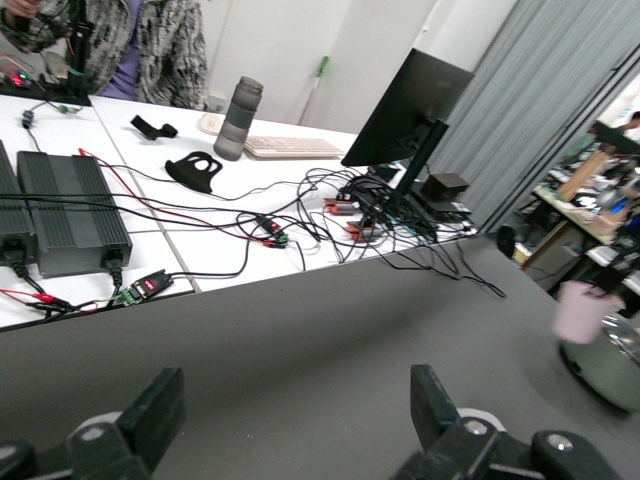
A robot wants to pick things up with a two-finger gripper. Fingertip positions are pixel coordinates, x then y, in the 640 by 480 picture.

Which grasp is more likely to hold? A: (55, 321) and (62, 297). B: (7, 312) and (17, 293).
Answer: A

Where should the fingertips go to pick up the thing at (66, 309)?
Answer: [[66, 321], [70, 300]]

